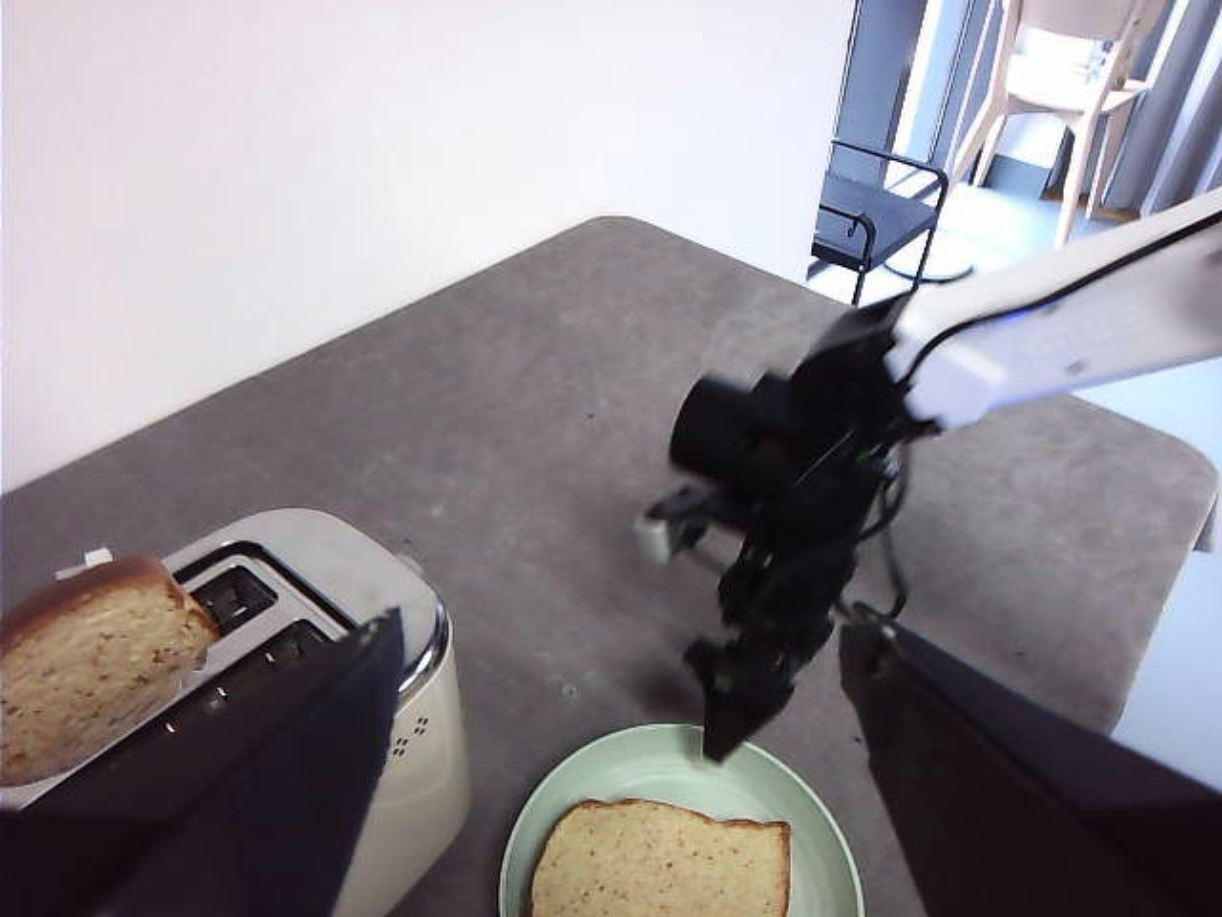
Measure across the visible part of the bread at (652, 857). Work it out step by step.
Physical span ≈ 14.4 cm
Endpoints: (541, 857), (789, 857)
Apparent span = 789 − 541 = 248 px
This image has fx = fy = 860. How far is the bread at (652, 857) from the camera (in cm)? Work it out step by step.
Depth = focal length × physical span / apparent span = 860 × 14.4 / 248 = 49.9 cm
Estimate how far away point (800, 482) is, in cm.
44.1
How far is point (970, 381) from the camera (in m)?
0.41
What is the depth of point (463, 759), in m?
0.49
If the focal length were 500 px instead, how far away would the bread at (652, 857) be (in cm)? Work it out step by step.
Depth = focal length × physical span / apparent span = 500 × 14.4 / 248 = 29.0 cm
